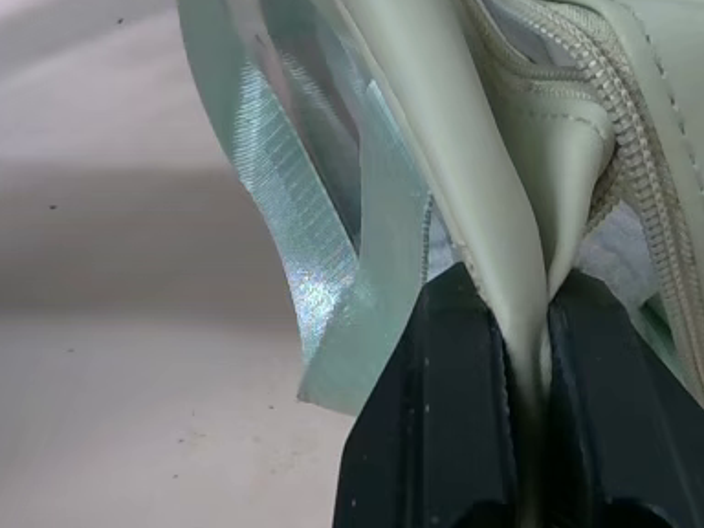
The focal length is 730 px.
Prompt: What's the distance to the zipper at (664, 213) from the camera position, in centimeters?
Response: About 7.8 cm.

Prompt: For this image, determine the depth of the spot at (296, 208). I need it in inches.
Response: About 7.5 in.

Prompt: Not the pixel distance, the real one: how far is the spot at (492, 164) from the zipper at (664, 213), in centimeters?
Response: About 2.1 cm.

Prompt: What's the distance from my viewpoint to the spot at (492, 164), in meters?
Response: About 0.076 m.

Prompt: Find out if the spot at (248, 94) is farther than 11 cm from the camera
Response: Yes.

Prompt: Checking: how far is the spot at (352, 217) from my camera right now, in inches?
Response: About 7.0 in.

